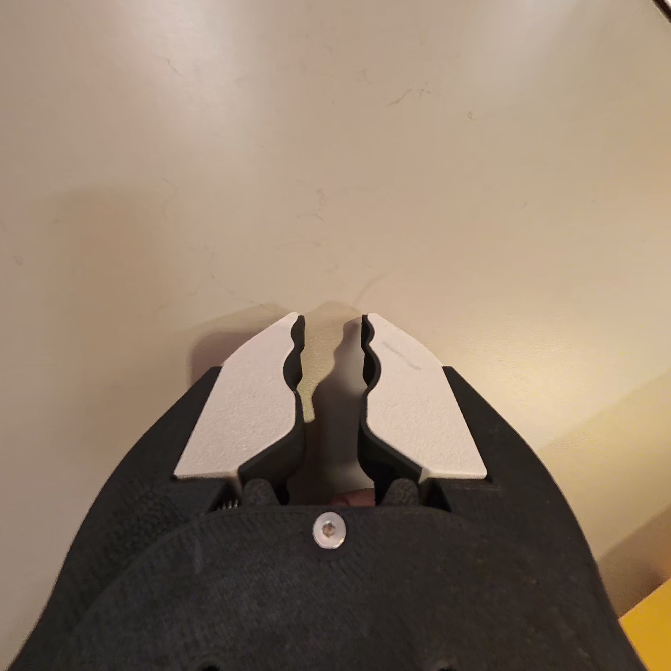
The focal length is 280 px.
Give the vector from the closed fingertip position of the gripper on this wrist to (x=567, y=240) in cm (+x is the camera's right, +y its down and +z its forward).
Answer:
(14.8, -5.2, 3.4)

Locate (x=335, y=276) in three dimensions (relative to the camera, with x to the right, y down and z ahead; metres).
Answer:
(0.000, -0.032, 0.155)

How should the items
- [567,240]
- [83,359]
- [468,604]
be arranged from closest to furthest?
1. [468,604]
2. [83,359]
3. [567,240]

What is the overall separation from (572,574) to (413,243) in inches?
5.92

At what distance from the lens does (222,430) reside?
0.072 metres

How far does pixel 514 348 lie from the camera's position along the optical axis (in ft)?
0.524

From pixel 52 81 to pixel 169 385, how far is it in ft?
0.603

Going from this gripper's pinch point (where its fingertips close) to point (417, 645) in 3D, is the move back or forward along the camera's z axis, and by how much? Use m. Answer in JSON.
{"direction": "back", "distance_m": 0.106}

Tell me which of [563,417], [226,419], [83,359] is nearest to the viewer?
[226,419]

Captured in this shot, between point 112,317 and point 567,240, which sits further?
point 567,240

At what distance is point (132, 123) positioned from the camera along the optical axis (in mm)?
158

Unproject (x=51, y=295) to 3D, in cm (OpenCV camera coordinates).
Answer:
(-13.7, -1.9, 13.5)

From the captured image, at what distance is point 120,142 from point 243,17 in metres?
0.117

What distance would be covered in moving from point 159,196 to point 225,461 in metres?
0.152

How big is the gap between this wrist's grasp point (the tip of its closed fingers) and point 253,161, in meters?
0.104

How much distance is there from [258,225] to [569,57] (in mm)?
267

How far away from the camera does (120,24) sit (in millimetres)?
169

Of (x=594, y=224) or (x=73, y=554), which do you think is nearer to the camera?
(x=73, y=554)

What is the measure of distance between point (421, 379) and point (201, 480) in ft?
0.214

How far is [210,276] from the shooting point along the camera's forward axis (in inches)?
5.78

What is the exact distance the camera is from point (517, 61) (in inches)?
7.96

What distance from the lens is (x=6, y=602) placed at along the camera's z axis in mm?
112

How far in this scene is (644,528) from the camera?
148mm

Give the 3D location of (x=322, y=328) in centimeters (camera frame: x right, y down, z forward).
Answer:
(-0.7, -0.4, 14.9)

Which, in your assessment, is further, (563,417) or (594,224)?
(594,224)

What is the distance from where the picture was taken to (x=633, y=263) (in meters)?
0.180

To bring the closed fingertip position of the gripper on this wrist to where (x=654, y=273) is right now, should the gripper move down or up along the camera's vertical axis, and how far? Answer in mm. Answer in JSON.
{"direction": "up", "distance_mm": 32}
